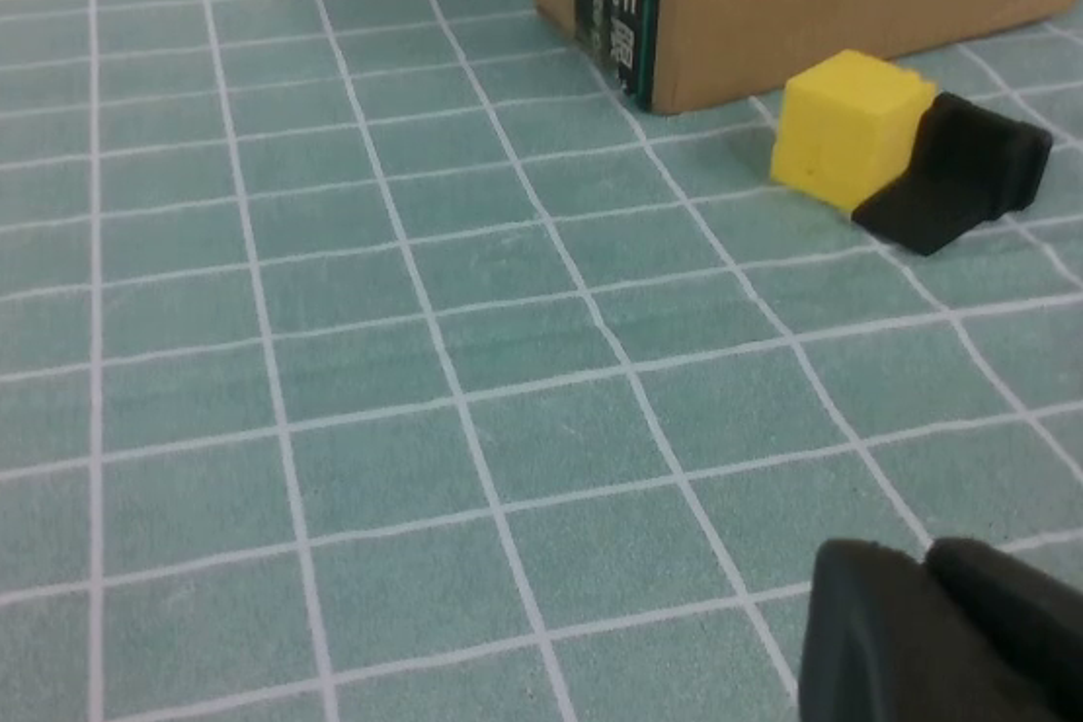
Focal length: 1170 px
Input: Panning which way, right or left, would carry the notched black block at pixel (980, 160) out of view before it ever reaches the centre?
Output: Left.
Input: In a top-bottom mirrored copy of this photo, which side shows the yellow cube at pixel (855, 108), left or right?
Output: Right.
